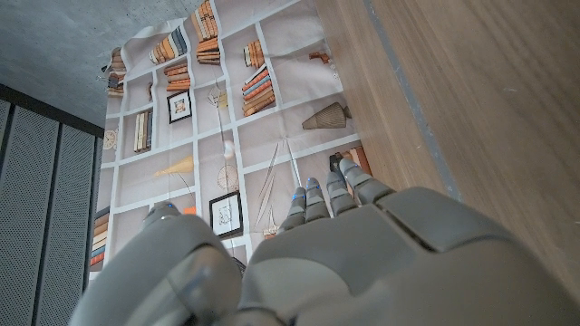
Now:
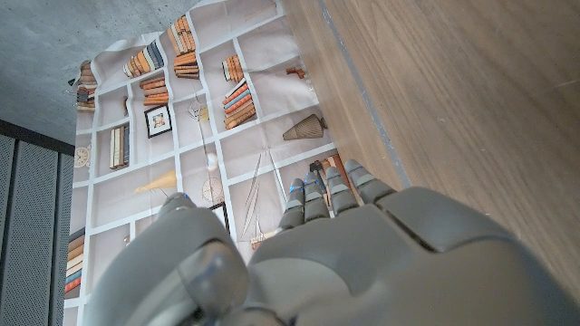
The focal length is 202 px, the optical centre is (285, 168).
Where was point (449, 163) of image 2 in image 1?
[518, 149]
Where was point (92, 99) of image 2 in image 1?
[122, 85]
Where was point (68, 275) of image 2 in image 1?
[93, 250]
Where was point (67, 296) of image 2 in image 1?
[92, 269]
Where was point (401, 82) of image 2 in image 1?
[450, 47]
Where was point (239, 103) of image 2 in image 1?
[259, 90]
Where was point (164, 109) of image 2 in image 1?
[185, 95]
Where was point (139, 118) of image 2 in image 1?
[162, 103]
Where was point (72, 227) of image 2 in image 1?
[99, 205]
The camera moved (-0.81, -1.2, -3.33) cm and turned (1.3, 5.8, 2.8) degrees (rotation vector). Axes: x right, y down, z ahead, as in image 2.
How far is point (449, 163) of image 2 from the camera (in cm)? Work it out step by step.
Same point in image 1: (518, 149)
Lens distortion: small
Without the rotation = (518, 149) rotated by (-1.3, -5.8, -2.8) degrees = (474, 146)
Shift in x = 474 - 449 = 25 px
Pixels from centre = 474 - 285 = 189 px
Depth = (focal length * move right - pixels from centre * move ahead) / shift = (202 * (-0.81) - 189 * (-3.33)) / 25 = (-163.62 - (-629.37)) / 25 = 465.75 / 25 = 18.6 cm
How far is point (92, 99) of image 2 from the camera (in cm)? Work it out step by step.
Same point in image 1: (122, 85)
Lens distortion: small, but non-square pixels can throw off triangulation
Estimated depth: about 80.3 cm
